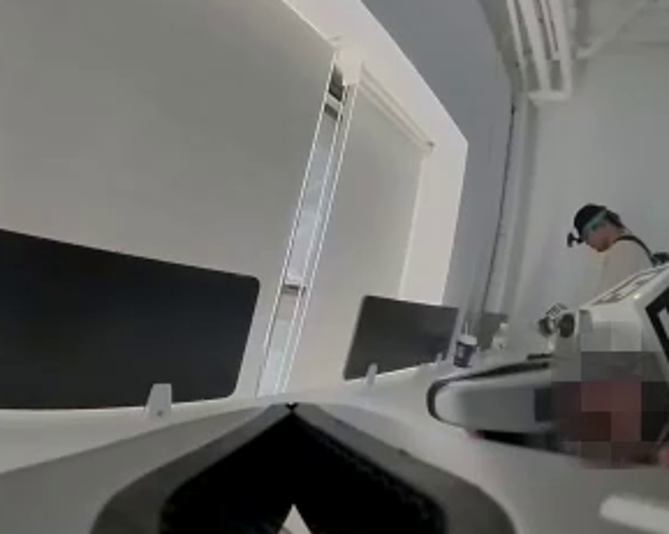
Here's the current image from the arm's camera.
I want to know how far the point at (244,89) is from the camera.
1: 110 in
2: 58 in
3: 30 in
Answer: 3
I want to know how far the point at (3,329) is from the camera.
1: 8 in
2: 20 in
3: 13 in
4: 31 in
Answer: 3
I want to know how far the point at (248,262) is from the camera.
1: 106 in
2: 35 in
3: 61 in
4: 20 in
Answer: 2
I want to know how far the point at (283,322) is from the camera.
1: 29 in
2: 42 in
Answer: 2
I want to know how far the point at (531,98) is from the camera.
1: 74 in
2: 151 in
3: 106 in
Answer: 3
